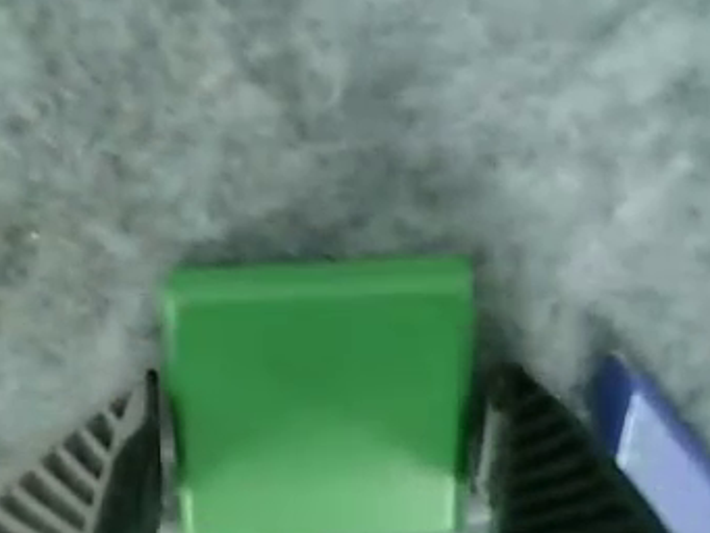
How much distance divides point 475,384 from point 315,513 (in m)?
0.026

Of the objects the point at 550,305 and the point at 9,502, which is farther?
the point at 550,305

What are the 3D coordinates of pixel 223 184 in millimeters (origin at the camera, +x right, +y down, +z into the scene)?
(-15, -10, 110)

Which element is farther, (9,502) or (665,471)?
(665,471)

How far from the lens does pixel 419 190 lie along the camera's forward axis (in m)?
0.112

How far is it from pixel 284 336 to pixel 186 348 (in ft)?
0.038

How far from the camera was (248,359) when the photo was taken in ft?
0.361

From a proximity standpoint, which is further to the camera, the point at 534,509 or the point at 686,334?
the point at 686,334

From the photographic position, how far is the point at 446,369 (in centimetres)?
11.2

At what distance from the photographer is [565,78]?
0.109 m

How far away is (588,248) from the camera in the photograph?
0.116 meters

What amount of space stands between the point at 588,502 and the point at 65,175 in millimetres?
68

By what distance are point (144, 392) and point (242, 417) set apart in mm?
12

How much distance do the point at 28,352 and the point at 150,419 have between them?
0.019m

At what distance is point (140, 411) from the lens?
0.109 meters

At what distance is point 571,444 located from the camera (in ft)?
0.357

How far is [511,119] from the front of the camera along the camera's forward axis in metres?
0.110

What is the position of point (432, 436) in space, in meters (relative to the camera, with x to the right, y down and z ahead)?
(0.009, 0.021, 0.115)

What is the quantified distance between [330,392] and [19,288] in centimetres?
4.0

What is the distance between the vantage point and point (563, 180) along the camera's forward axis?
113mm

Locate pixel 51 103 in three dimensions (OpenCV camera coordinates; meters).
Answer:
(-0.035, -0.019, 0.105)
